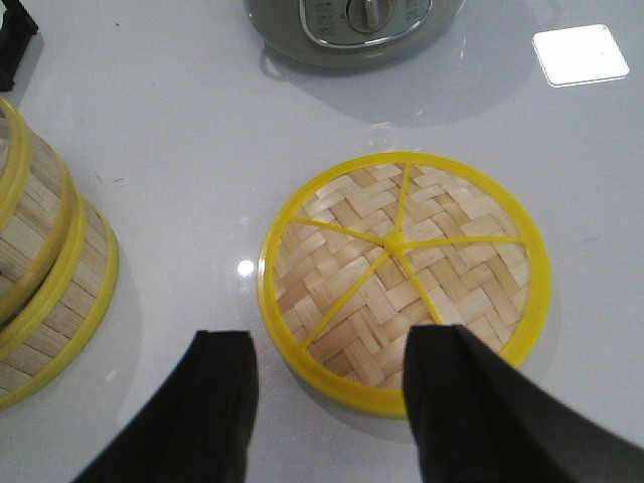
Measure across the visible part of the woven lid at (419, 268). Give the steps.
True size ≈ 21.8 cm
Edges: (272, 335), (529, 219)
Size in the image = √((529 − 272)² + (335 − 219)²) = 282 px
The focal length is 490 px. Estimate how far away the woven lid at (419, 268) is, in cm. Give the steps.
Depth = focal length × true size ÷ size in the image = 490 × 21.8 ÷ 282 = 37.9 cm
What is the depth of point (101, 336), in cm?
40.9
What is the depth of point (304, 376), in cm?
35.1
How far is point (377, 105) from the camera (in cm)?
50.6
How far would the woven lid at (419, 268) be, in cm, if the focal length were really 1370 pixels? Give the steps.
Depth = focal length × true size ÷ size in the image = 1370 × 21.8 ÷ 282 = 105.9 cm
